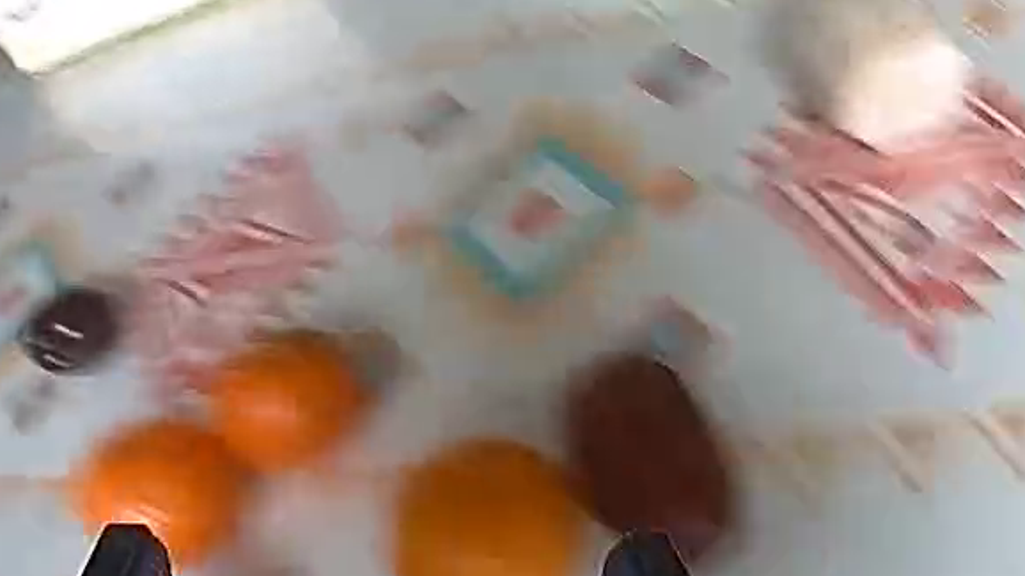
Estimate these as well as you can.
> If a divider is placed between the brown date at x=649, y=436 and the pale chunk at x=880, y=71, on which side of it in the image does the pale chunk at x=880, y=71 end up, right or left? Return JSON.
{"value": "right"}
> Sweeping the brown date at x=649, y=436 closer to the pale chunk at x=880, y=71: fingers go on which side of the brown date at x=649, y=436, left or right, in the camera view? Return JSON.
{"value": "left"}
